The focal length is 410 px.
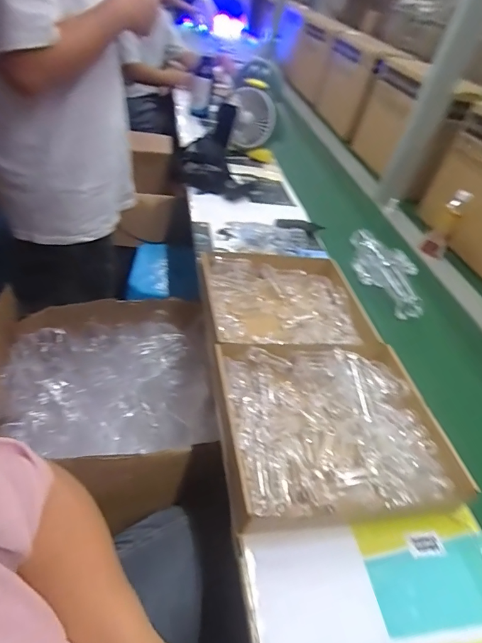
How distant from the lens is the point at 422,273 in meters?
0.96

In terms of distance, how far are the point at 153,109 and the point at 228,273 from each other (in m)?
1.54

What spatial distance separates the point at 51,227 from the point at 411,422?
833mm

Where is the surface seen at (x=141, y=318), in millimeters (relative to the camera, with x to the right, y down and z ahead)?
(-241, -7, 990)

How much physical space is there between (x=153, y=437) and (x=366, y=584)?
18.85 inches

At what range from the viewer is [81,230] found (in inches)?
36.93

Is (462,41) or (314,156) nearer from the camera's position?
(462,41)

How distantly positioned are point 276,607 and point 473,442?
0.64 meters

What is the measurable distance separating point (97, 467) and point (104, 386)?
0.23m

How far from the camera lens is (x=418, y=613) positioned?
483mm

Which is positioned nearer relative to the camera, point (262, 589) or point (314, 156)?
point (262, 589)

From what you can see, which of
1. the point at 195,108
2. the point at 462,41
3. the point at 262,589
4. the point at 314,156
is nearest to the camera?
the point at 262,589

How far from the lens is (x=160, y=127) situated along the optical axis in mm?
2101

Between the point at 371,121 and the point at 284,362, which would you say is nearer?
the point at 284,362

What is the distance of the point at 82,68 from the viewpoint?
0.70m

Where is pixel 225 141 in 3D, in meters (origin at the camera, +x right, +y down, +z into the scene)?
(-0.054, -0.636, 1.437)

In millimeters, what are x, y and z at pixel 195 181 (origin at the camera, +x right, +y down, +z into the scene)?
(-132, -405, 1179)

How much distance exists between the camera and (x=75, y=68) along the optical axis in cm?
68.4

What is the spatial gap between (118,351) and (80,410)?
0.14 meters

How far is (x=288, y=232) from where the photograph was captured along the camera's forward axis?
1.00m

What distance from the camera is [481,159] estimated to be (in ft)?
3.63

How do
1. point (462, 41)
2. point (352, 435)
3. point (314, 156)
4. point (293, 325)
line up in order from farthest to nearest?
point (314, 156) → point (462, 41) → point (293, 325) → point (352, 435)

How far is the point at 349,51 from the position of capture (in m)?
1.79
